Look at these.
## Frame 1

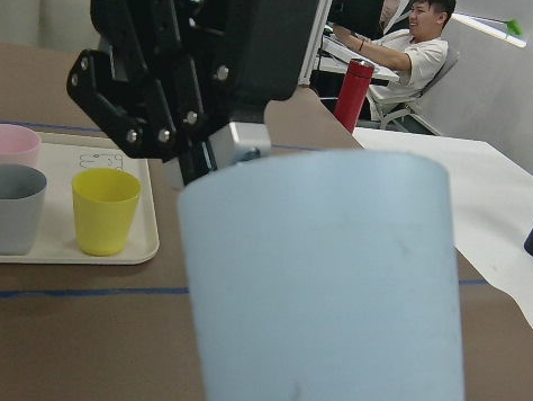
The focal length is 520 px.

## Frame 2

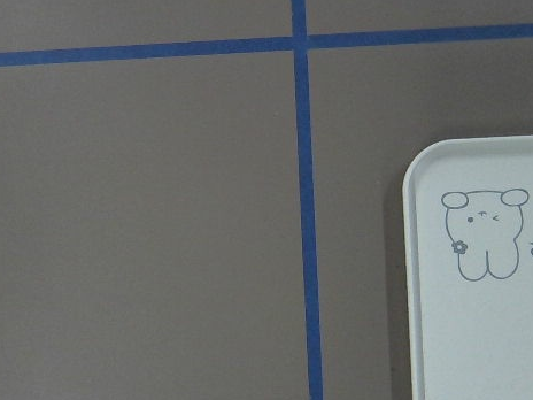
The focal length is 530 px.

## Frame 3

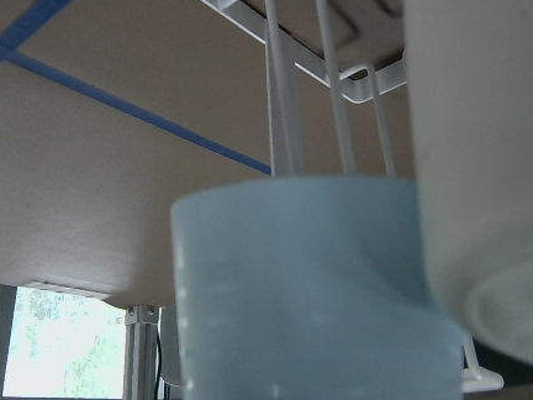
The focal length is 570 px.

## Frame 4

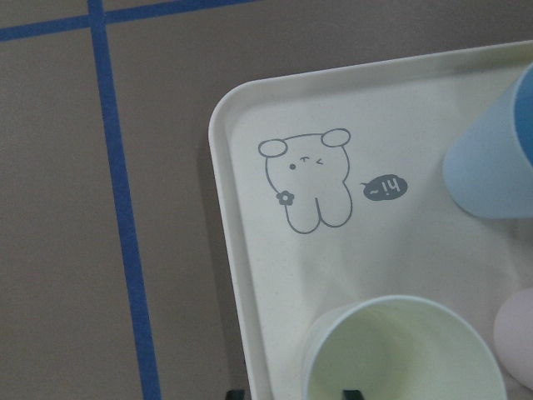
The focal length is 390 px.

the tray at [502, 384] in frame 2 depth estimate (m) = 0.378
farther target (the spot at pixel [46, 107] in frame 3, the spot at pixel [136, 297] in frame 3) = spot at pixel [136, 297] in frame 3
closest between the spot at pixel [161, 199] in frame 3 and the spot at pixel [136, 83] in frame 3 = spot at pixel [136, 83] in frame 3
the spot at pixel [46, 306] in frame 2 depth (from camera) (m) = 0.372
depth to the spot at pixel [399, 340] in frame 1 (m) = 0.119
